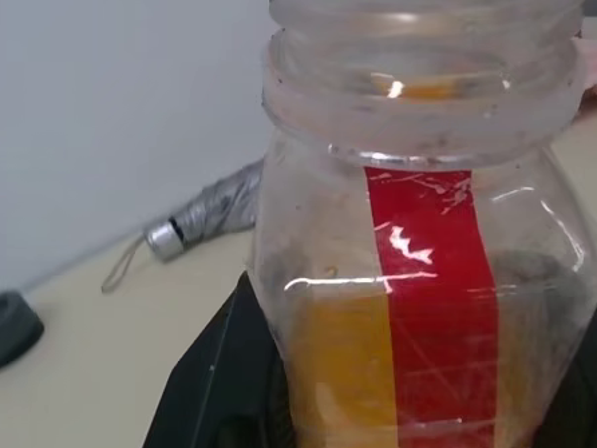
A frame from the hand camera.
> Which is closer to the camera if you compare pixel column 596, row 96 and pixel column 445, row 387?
pixel column 445, row 387
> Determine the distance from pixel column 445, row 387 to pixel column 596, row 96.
524 mm
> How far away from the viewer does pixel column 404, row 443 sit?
64 mm
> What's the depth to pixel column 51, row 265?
526 mm
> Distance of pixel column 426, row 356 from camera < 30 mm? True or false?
false
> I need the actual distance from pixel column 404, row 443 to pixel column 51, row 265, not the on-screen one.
524 mm
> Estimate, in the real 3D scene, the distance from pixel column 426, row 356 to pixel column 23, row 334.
442 mm
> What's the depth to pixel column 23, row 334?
432 mm
